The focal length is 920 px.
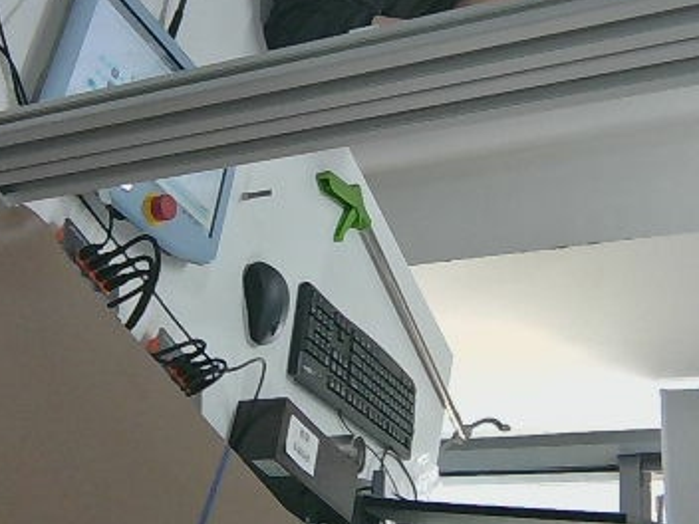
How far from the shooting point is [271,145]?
22.25 inches

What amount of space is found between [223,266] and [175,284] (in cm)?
10.6

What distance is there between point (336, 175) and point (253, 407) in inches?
19.07

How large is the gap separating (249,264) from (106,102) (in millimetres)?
618

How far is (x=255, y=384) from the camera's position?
1176 millimetres

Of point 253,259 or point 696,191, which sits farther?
point 696,191

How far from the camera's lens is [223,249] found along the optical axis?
1.14 metres

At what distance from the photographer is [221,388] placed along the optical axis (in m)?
1.11

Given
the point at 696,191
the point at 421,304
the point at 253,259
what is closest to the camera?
the point at 253,259

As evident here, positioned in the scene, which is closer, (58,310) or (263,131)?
(263,131)

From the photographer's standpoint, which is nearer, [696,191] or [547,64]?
[547,64]

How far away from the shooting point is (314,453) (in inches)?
46.10

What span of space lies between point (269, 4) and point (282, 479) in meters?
0.67

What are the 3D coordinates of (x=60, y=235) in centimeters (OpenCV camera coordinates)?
(-26.8, -2.5, 86.6)

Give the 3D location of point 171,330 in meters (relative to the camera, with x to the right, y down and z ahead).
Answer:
(-0.194, 0.075, 1.017)

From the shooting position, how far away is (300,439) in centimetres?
114.1

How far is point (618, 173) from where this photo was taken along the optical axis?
248.5cm

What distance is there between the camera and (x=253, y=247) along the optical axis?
1.21 m

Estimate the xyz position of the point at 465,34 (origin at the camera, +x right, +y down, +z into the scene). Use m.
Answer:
(0.061, -0.120, 0.484)

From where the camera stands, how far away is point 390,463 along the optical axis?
4.999 feet

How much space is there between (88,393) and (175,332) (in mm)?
277

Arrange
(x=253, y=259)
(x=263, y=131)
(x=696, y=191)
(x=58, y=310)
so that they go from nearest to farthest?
(x=263, y=131)
(x=58, y=310)
(x=253, y=259)
(x=696, y=191)

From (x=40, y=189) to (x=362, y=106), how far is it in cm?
25.0
